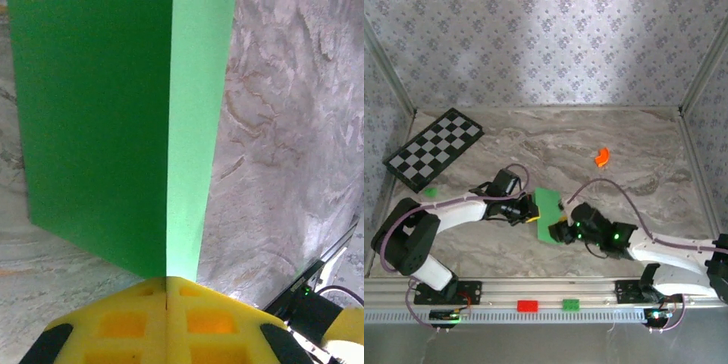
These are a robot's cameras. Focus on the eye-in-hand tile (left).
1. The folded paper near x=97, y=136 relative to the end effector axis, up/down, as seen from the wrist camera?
1.9 inches up
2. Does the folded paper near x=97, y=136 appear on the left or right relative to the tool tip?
left
